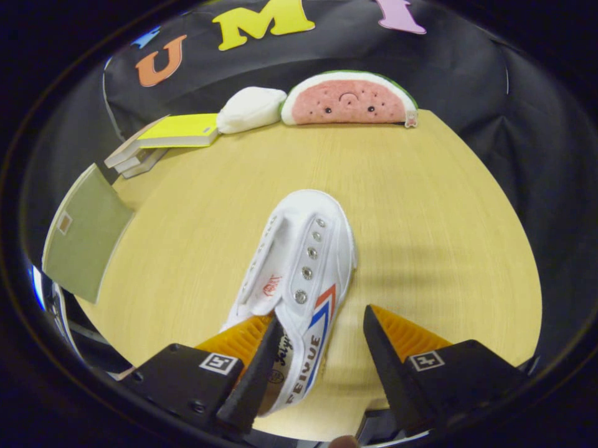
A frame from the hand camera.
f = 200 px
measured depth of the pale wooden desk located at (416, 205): 8.4 inches
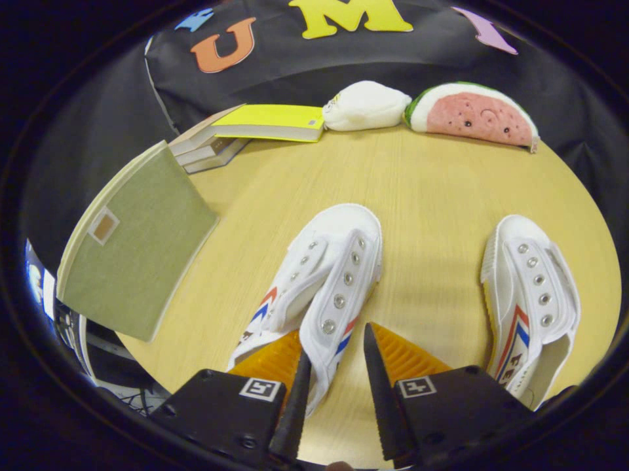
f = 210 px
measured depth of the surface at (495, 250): 5.2 inches
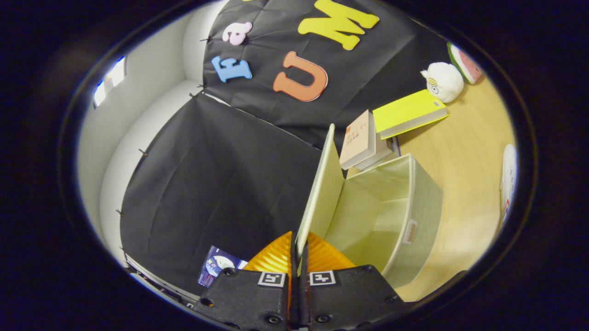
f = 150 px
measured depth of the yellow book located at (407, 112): 14.7 inches
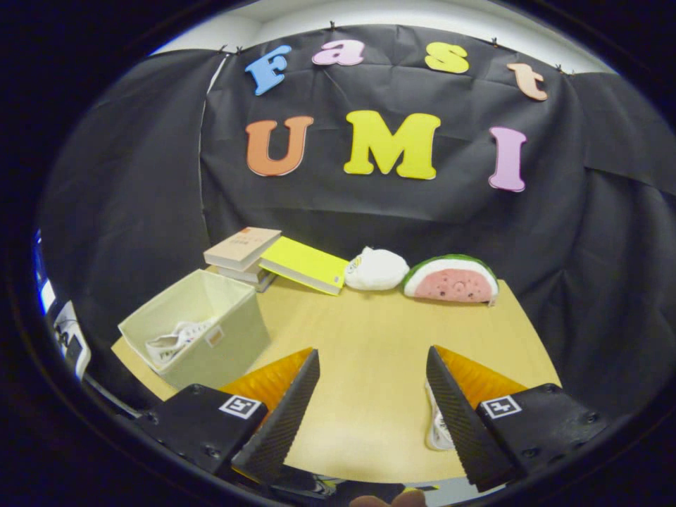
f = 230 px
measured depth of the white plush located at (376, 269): 26.1 inches
